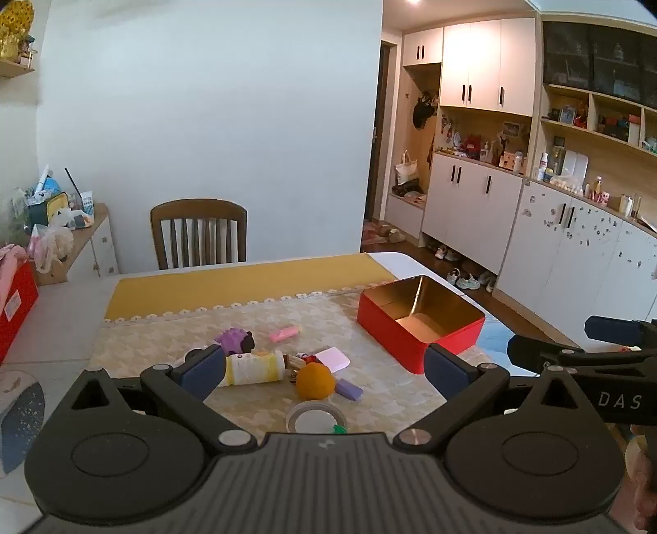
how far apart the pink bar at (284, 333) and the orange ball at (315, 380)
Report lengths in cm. 14.1 centimetres
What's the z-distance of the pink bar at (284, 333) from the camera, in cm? 51.1 centimetres
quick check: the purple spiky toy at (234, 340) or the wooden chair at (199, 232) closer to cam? the purple spiky toy
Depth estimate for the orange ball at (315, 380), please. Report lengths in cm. 38.8 centimetres
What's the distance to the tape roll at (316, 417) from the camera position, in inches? 14.1 inches
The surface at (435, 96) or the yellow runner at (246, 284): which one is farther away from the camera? the surface at (435, 96)
